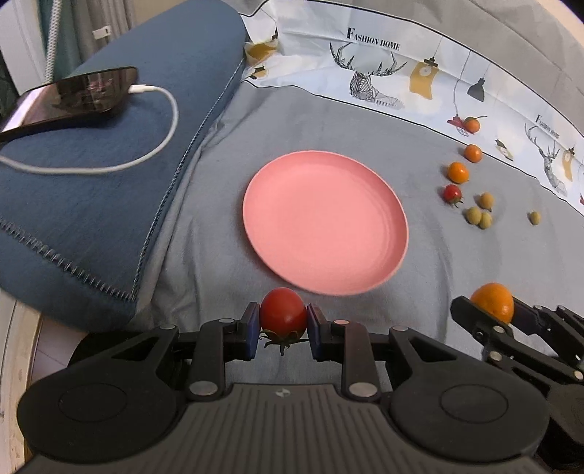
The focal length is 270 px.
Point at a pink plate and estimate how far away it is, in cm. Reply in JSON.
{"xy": [323, 221], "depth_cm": 32.1}
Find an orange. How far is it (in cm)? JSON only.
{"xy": [493, 298], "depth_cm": 14.0}
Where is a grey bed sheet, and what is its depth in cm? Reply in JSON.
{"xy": [211, 272], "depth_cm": 27.2}
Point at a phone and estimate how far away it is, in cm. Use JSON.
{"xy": [86, 99], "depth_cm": 16.1}
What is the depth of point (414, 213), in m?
0.353
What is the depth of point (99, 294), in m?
0.171
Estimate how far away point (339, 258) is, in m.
0.302
